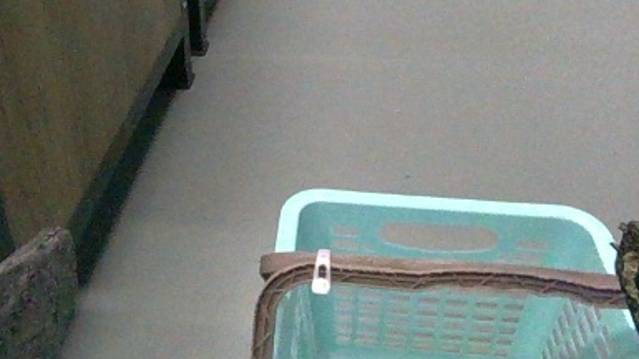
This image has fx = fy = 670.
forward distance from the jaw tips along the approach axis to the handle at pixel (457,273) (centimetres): 20
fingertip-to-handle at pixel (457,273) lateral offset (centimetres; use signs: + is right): +10
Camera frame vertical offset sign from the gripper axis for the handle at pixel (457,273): down
